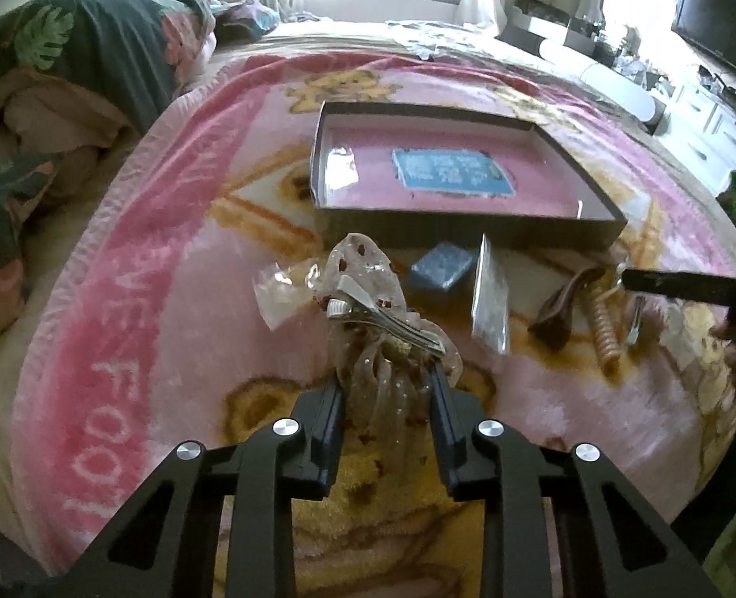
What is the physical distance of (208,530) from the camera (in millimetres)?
51

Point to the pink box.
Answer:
(466,227)

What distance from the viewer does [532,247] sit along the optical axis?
0.847 ft

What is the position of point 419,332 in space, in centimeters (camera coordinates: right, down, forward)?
(1.8, 1.2, 11.1)

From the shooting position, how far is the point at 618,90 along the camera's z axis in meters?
1.131

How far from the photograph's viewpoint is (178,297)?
0.211m

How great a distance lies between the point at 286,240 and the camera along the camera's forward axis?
0.822 feet

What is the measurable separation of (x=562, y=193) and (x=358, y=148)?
9.69 inches

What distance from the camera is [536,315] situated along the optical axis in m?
0.214

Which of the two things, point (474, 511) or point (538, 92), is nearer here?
point (474, 511)

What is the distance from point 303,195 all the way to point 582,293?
259mm

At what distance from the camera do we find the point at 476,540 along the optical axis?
12.6 centimetres

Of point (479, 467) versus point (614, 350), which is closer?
point (479, 467)

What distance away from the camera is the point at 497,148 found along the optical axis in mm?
369

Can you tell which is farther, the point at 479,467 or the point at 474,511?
the point at 474,511

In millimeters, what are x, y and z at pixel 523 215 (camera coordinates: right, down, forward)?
(120, -64, 226)

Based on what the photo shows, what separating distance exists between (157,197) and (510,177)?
0.394 meters

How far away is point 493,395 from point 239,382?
148mm
